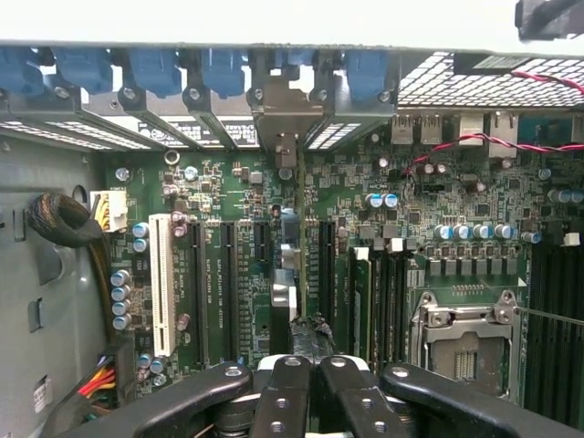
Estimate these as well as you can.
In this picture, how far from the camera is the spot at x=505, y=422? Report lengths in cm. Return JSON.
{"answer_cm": 7.3}
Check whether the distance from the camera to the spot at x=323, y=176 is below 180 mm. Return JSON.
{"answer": false}
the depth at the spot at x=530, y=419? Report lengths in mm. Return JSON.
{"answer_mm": 75}
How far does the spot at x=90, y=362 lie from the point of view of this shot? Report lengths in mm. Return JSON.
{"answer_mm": 210}
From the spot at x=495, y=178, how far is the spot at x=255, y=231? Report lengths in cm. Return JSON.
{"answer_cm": 16.0}
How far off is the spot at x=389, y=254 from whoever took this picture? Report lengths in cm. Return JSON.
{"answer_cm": 22.7}
